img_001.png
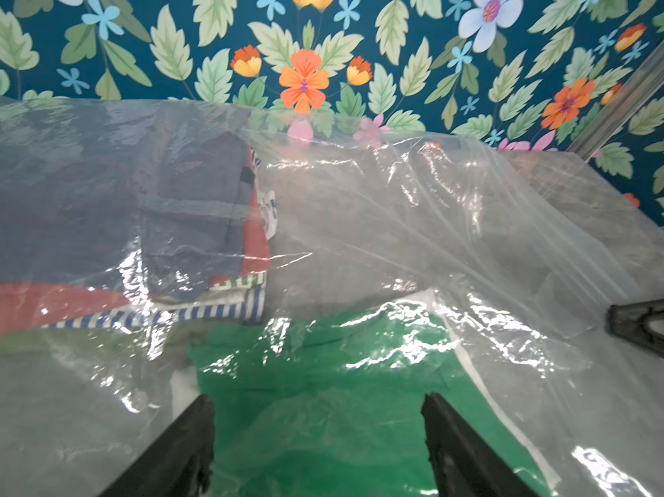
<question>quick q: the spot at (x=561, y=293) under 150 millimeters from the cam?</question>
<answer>no</answer>
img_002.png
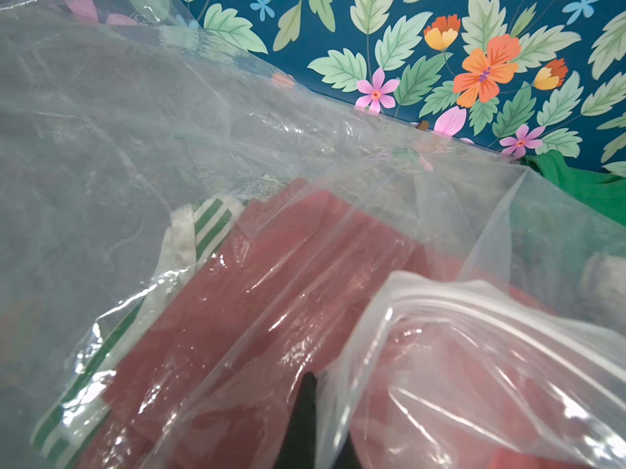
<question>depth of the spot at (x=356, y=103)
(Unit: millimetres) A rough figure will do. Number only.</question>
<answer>376</answer>
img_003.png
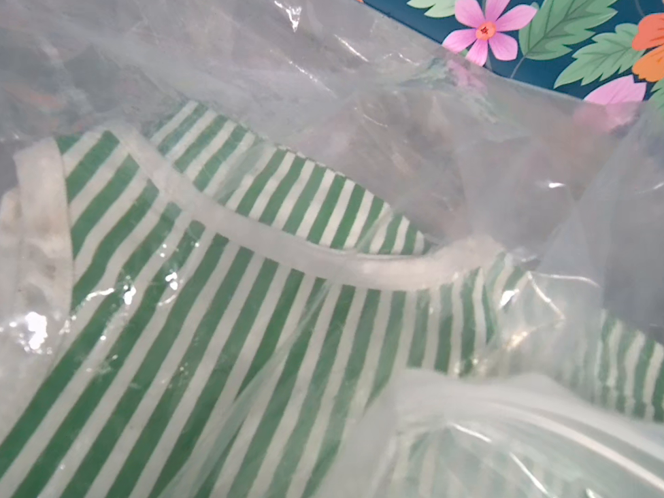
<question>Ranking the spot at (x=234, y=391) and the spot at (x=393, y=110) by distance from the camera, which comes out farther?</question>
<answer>spot at (x=393, y=110)</answer>
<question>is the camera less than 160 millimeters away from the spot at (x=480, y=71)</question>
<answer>no</answer>
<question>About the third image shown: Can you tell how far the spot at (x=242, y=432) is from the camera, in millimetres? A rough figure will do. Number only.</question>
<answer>143</answer>
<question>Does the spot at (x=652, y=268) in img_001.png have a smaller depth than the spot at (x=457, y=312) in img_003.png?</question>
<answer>no</answer>
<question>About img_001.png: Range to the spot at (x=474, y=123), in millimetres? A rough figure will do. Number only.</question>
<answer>494</answer>
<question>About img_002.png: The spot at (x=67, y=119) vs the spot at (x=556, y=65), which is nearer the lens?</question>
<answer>spot at (x=67, y=119)</answer>
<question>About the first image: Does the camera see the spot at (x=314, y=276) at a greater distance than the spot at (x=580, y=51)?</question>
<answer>no</answer>
